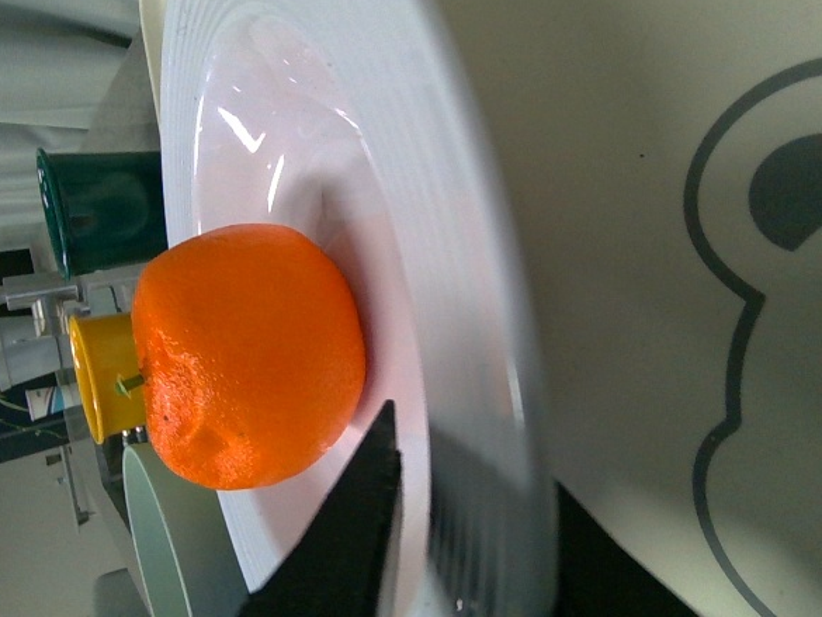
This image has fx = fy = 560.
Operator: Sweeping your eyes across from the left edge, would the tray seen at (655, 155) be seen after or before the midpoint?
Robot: after
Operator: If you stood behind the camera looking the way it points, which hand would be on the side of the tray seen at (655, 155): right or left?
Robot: right
